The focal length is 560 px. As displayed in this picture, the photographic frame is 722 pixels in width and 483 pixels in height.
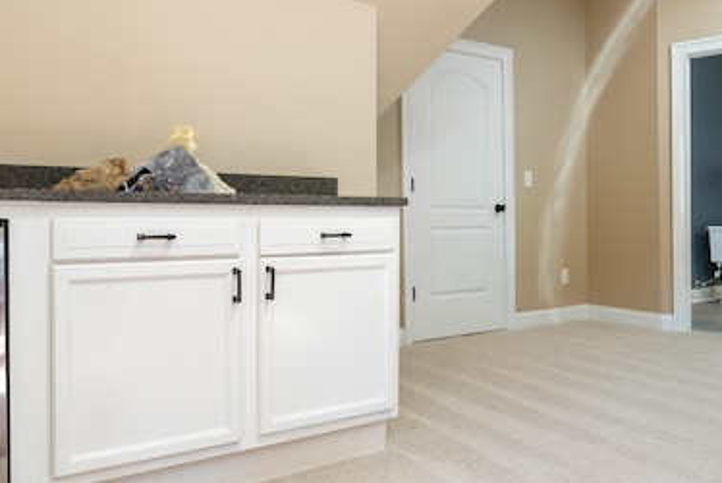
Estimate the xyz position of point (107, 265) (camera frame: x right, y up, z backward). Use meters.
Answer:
(-0.68, -0.07, -1.40)

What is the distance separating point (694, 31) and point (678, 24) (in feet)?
0.41

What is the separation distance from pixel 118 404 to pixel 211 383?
273mm

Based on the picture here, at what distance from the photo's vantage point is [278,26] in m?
2.36

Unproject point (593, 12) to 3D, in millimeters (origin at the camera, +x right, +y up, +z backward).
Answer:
(1885, 1905, -4977)

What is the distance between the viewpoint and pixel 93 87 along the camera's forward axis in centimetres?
189

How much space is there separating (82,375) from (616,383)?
266cm

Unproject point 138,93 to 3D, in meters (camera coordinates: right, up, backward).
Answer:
(-0.84, 0.56, -1.99)

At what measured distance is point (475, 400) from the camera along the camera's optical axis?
2.69m

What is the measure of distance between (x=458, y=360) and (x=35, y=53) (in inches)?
108

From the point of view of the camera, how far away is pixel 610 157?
16.1ft

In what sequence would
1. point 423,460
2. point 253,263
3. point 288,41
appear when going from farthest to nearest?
point 288,41 → point 423,460 → point 253,263

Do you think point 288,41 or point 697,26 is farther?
point 697,26

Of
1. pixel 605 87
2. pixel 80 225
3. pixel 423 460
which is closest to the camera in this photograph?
pixel 80 225

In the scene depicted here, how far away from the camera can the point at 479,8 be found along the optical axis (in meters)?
2.92

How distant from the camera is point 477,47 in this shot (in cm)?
429

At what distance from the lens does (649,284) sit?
4.69m

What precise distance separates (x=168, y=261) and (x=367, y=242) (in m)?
0.72

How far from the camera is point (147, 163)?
1.67m

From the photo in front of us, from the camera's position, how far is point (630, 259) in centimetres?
480

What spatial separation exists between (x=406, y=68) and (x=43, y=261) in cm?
229

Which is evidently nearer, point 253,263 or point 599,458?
point 253,263

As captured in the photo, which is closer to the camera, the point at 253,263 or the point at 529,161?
the point at 253,263
